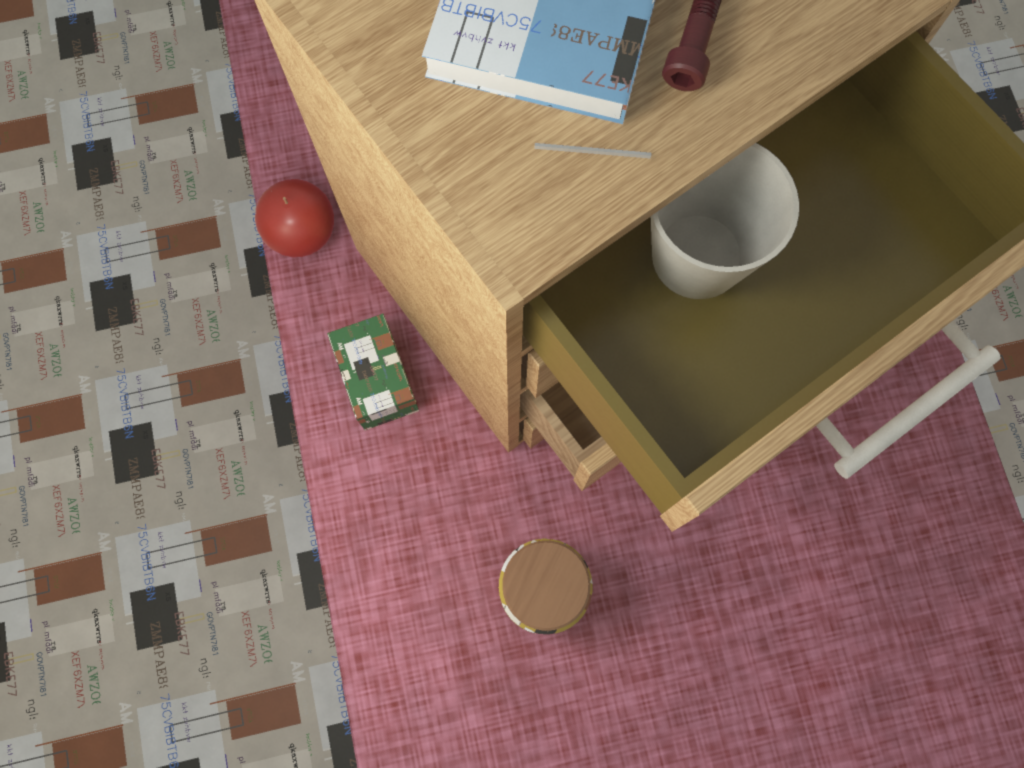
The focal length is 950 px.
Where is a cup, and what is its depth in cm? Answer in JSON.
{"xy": [725, 225], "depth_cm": 62.9}
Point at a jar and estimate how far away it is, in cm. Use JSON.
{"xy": [545, 586], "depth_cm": 78.7}
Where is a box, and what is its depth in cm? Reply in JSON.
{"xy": [372, 372], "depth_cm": 88.9}
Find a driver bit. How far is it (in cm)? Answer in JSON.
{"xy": [592, 150], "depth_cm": 53.4}
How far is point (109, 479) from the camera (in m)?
1.657
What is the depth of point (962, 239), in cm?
63.2
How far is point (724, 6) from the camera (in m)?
0.561
